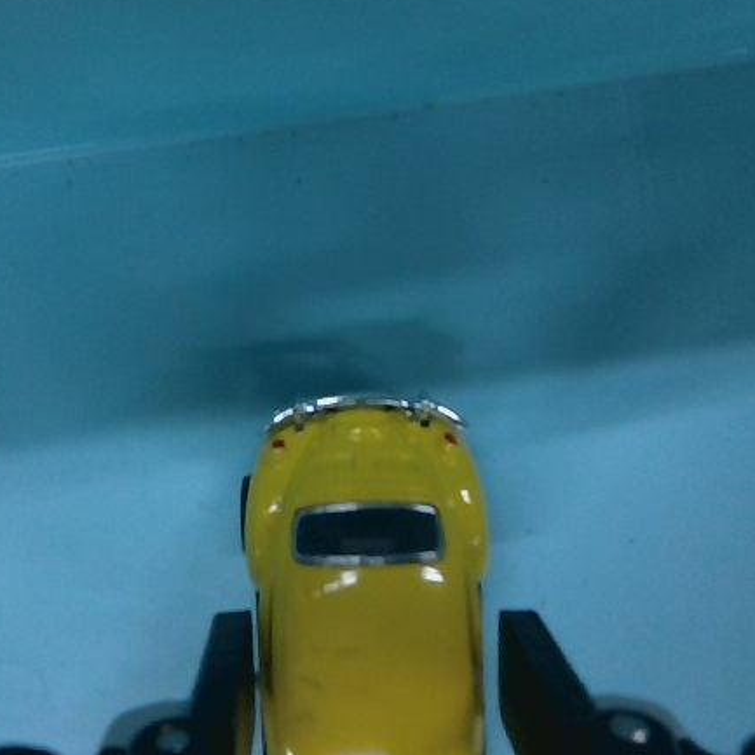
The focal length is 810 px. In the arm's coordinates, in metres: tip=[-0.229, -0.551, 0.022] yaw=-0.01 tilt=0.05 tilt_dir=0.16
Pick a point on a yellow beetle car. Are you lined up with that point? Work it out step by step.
Yellow beetle car: pixel (365, 511)
Going straight down, the gripper lands at: (377, 662)
Gap right in the image ~ -0.003 m
Gap up in the image ~ 0.035 m
Image right, in the arm's axes = (cos(yaw), sin(yaw)) = (cos(-0.01), sin(-0.01)) = (1.000, -0.010)
Image up, in the arm's axes = (-sin(yaw), cos(yaw)) = (0.010, 1.000)
Move = gap right * image right + gap up * image up = -0.003 * (1.000, -0.010) + 0.035 * (0.010, 1.000) = (-0.003, 0.035) m
Target = tip + move = (-0.229, -0.551) + (-0.003, 0.035) = (-0.232, -0.516) m
Length of the move = sqrt((-0.003)**2 + 0.035**2) = 0.035 m
Lined up (within 0.02 m)? 0.035 >= 0.02, so no
